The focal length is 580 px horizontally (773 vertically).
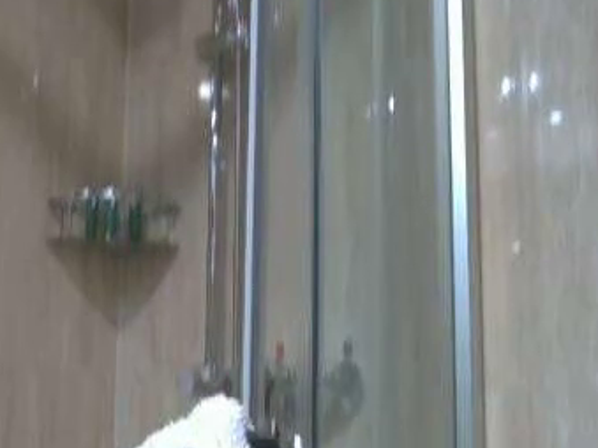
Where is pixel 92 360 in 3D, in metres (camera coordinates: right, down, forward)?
(-0.488, 0.242, 1.292)

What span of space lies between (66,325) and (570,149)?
39.85 inches

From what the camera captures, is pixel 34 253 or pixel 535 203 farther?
pixel 34 253

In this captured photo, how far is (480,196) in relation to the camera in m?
0.897

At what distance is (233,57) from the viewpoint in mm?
1245

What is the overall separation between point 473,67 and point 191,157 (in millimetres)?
643

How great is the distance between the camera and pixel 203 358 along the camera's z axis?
1.194 meters

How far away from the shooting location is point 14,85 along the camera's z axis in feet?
4.007

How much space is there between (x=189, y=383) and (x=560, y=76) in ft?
2.601

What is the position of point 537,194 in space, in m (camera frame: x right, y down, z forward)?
(0.323, -0.028, 0.858)

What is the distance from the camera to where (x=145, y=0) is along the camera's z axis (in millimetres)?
1475

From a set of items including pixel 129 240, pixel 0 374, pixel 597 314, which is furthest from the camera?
pixel 129 240

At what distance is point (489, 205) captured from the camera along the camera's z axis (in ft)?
2.925

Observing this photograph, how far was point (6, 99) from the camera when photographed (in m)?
1.201

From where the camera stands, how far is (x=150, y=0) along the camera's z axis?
146.0 centimetres

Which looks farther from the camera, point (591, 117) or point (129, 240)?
point (129, 240)

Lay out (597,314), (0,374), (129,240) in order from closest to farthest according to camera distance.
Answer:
(597,314), (0,374), (129,240)

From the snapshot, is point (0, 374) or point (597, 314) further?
point (0, 374)

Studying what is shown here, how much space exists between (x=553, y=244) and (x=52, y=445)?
1006 millimetres

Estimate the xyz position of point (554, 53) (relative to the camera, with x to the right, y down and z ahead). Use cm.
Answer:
(34.3, -17.3, 85.9)

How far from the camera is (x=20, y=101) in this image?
4.030 ft

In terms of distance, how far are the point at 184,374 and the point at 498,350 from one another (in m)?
0.653
